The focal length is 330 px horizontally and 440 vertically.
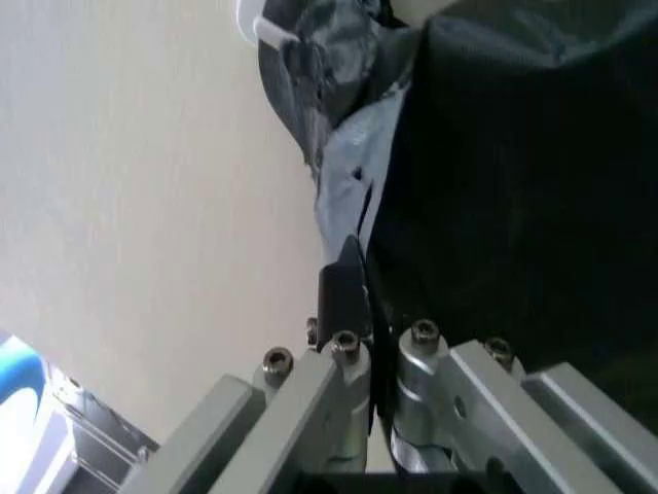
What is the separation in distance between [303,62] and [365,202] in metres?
0.050

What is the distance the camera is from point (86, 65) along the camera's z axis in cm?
23.9

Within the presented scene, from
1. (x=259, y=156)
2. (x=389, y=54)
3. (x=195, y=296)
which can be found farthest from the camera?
(x=195, y=296)

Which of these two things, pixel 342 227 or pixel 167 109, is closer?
pixel 342 227

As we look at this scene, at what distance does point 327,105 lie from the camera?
0.129 meters

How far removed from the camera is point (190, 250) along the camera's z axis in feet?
0.988

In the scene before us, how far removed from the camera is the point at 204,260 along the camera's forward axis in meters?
0.301

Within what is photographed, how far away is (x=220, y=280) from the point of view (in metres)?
0.307

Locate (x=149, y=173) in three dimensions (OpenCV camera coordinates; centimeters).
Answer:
(-14.2, -4.6, 27.2)

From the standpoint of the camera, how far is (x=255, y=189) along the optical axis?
0.797 ft

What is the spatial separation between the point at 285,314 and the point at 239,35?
6.83 inches

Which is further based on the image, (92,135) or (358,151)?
(92,135)

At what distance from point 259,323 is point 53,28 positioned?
228mm

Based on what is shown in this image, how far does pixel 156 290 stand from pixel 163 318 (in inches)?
1.38

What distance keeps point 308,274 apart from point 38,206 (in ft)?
0.991

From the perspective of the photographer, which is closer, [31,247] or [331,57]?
[331,57]

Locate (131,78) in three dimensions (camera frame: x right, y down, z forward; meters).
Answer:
(-0.135, -0.088, 0.232)

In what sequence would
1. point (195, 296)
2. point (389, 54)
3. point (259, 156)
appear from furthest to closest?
point (195, 296) → point (259, 156) → point (389, 54)

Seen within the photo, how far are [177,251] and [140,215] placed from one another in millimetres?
40

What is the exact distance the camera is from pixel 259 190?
0.795 ft

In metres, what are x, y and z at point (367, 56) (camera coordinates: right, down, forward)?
(0.016, -0.054, 0.125)

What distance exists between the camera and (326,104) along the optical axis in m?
0.130

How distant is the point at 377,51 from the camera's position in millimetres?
124
